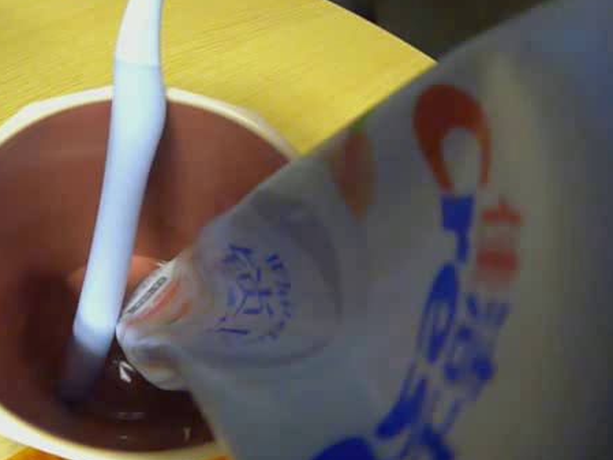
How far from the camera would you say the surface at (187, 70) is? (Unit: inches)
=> Around 10.6 inches
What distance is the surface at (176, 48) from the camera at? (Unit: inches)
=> Around 11.1 inches
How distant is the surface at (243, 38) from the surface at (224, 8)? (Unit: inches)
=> Around 2.2 inches
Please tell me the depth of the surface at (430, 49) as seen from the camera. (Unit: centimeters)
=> Around 34.6 centimeters
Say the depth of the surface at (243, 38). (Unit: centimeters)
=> Around 30.5 centimeters
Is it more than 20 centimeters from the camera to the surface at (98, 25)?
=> Yes
